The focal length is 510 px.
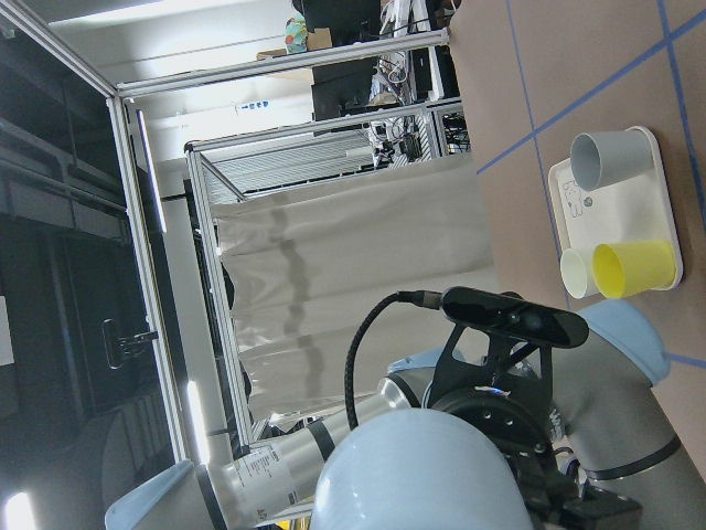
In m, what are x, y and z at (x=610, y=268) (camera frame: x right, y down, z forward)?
(0.345, 0.007, 0.686)

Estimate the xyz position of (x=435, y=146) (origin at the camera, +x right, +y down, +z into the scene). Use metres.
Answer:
(0.319, -0.462, 2.013)

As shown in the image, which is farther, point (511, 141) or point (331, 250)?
point (331, 250)

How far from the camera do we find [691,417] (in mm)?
689

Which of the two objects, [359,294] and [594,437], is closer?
[594,437]

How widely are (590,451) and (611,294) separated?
327 millimetres

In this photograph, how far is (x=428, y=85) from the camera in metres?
2.09

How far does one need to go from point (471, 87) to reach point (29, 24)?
96.8 cm

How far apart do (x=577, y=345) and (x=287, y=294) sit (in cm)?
170.2

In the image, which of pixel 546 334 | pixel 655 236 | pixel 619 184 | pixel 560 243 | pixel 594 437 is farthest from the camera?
pixel 560 243

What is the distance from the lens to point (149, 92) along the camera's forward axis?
4.468 feet

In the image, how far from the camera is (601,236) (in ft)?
2.70

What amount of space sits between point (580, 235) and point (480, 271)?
42.02 inches

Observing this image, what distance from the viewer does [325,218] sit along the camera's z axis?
1.94 meters

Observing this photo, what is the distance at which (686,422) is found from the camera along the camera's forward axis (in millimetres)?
699

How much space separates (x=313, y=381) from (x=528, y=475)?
173.3 cm

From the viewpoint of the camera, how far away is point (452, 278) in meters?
1.95

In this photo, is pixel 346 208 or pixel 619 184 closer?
pixel 619 184

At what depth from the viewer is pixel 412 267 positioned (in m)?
1.96

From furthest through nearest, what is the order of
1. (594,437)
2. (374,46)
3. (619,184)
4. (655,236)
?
(374,46), (619,184), (655,236), (594,437)

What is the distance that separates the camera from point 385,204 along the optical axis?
1.94 metres

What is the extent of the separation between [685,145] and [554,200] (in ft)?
1.15

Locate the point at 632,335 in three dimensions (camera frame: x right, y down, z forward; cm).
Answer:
(22.6, 5.8, 41.4)
